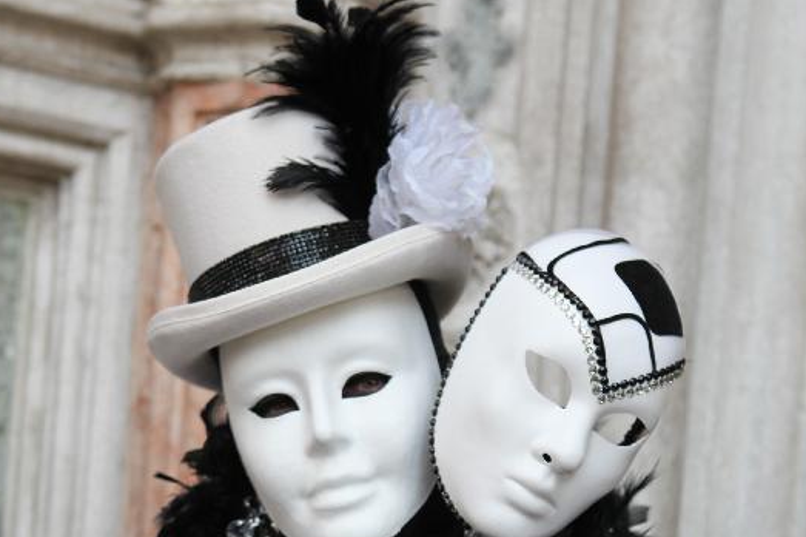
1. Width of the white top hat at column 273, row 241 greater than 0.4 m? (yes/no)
No
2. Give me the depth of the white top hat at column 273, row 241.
1782 mm
